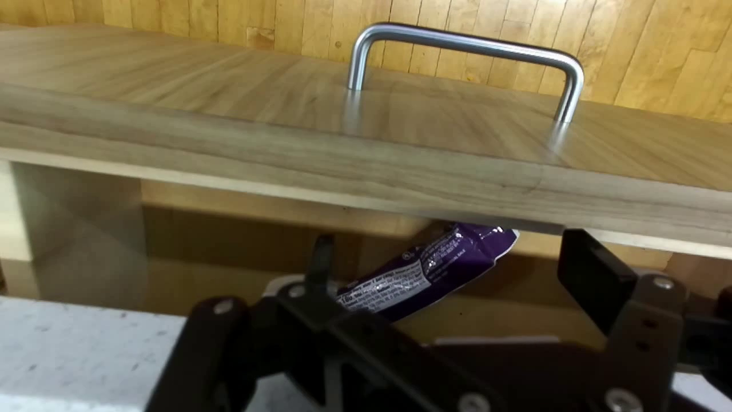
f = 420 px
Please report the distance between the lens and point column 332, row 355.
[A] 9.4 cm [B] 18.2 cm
[A] 9.4 cm
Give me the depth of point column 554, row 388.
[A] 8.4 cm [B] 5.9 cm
[A] 8.4 cm
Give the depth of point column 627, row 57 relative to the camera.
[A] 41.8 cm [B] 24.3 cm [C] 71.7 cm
[C] 71.7 cm
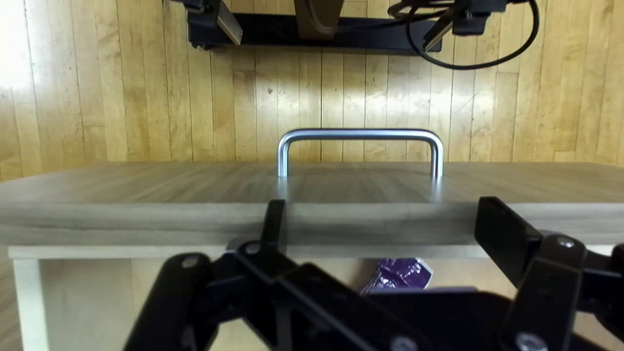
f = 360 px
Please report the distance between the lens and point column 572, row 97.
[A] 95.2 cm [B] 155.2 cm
[A] 95.2 cm
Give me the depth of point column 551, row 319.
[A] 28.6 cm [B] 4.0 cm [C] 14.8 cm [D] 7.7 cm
[D] 7.7 cm
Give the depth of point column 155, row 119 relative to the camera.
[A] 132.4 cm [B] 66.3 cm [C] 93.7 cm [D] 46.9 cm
[C] 93.7 cm
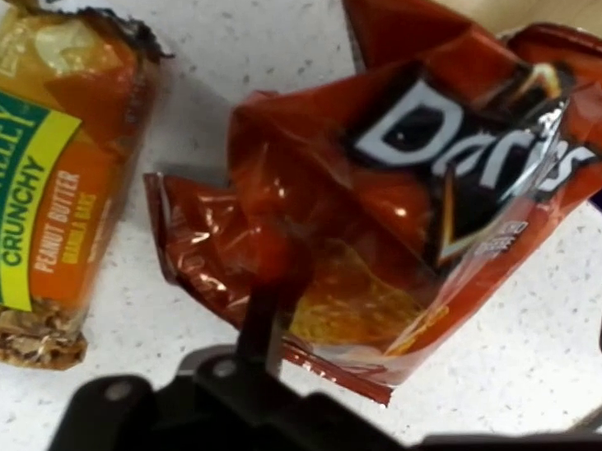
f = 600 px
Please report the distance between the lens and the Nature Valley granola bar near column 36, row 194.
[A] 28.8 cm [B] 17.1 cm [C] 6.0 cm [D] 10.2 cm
[B] 17.1 cm
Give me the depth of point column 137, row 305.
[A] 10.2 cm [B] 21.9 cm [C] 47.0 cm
[B] 21.9 cm
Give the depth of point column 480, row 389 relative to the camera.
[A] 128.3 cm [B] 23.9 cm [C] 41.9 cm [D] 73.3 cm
[B] 23.9 cm
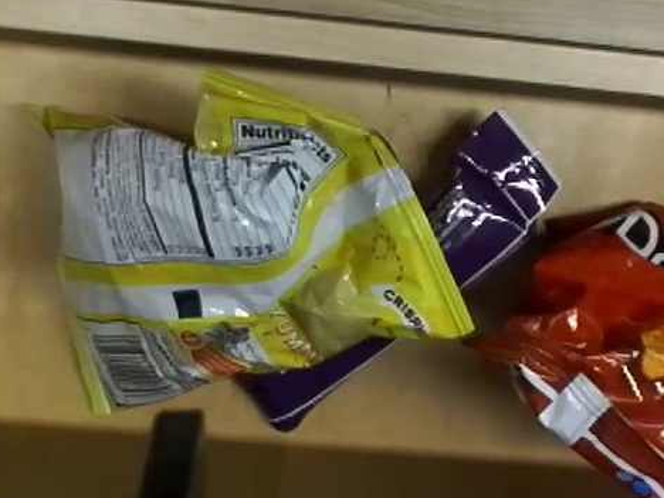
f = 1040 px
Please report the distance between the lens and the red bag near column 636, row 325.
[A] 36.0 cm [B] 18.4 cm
[A] 36.0 cm
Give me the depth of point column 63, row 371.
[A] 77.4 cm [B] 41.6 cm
[B] 41.6 cm
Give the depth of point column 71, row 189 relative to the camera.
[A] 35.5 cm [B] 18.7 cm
[A] 35.5 cm
